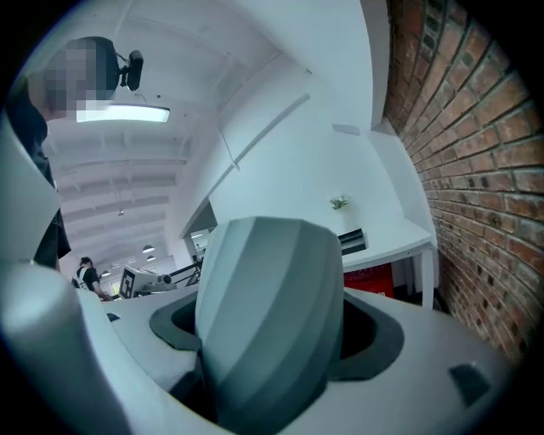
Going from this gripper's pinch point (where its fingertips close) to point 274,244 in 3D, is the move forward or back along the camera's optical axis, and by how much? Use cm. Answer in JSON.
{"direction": "back", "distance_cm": 4.7}

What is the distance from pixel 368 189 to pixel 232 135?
1789 millimetres

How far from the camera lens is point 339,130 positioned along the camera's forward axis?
889mm

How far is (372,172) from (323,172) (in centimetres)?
42.0

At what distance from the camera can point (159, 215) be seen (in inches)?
169.70

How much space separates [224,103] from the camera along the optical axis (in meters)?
1.537

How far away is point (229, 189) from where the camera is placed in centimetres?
190.0

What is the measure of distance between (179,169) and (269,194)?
3084mm

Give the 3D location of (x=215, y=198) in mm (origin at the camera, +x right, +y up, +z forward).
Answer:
(-1022, 370, 2191)

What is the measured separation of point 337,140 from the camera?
0.952m

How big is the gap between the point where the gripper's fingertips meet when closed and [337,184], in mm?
1152

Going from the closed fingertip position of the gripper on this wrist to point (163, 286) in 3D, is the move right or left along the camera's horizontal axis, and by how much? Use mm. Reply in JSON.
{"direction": "left", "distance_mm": 214}

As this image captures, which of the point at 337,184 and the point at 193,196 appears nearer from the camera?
the point at 337,184

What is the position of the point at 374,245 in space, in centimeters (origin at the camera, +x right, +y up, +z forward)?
(52.6, -14.0, 55.5)

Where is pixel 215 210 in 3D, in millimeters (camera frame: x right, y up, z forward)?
(-1054, 161, 2270)

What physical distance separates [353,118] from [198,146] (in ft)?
8.651

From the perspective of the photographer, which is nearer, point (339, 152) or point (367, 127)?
point (367, 127)

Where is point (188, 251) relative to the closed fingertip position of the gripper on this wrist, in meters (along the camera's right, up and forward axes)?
(-3.167, -1.162, 4.185)

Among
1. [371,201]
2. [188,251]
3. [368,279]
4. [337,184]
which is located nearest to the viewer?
[368,279]

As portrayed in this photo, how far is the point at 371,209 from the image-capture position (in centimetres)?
90.6

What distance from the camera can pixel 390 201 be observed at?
2.638 ft

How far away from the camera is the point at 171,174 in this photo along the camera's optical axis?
3.098 meters

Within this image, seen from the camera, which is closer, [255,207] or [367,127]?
[367,127]

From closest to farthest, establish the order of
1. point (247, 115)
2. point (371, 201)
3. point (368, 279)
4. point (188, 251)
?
point (368, 279), point (371, 201), point (247, 115), point (188, 251)

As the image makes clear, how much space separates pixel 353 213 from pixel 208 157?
233.1 centimetres

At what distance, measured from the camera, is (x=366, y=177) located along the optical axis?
0.882m

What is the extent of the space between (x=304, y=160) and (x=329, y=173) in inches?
10.90
